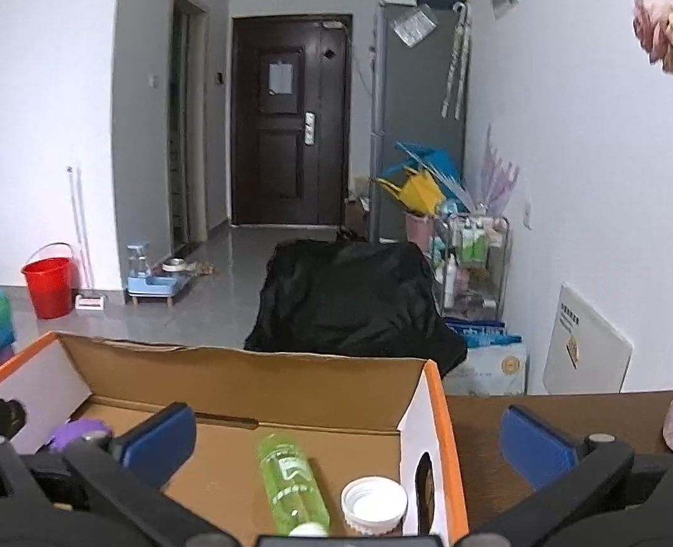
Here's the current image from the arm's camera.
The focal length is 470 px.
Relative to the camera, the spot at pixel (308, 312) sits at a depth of 1.36 metres.
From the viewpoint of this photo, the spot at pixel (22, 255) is 2.50 metres away.
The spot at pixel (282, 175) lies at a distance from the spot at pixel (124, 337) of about 2.66 metres.
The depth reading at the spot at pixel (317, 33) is 4.06 metres.
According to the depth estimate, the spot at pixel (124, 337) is 2.20 metres from the camera.
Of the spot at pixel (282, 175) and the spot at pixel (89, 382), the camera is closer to the spot at pixel (89, 382).
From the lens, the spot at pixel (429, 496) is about 0.24 metres away.
